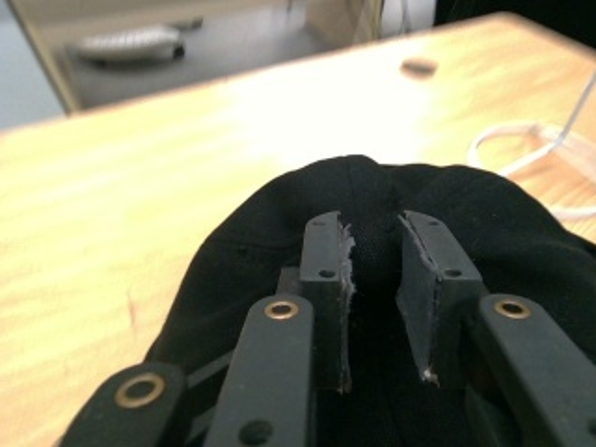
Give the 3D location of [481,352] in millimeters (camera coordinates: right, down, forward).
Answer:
(31, 22, 67)

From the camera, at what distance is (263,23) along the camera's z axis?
1.995m

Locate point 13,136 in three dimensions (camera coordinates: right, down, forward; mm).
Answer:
(-287, -88, 429)

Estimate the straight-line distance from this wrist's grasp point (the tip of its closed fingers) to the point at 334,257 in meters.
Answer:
0.030

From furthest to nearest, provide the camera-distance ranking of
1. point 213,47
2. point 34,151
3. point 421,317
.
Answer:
point 213,47 > point 34,151 > point 421,317

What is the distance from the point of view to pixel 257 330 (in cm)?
6.6

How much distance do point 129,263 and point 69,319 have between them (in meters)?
0.053

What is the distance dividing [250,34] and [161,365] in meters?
2.064

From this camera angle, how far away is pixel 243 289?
0.322 ft

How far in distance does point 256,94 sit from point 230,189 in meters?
0.166

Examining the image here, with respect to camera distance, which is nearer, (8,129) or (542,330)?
(542,330)

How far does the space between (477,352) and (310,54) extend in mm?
1846

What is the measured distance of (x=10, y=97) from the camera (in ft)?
3.901

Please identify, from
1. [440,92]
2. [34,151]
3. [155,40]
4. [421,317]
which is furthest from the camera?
[155,40]

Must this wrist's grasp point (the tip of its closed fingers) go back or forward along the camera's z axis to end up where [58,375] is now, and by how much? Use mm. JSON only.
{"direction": "forward", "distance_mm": 143}

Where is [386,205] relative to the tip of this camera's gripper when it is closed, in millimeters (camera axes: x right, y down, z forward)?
(8, -12, 9)

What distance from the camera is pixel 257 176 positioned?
375mm

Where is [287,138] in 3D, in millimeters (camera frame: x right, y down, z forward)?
(-9, -87, 414)

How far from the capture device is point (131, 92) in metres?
1.555

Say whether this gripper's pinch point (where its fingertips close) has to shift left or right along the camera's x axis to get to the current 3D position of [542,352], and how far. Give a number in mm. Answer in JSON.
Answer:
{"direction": "right", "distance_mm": 17}

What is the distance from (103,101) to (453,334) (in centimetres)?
167.0

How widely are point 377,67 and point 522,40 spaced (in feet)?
0.805

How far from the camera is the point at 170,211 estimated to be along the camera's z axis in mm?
347

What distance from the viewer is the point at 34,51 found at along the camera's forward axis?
1.154 m

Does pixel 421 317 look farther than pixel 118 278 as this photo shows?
No

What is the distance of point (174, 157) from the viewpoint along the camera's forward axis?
1.309ft

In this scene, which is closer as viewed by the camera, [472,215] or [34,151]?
[472,215]
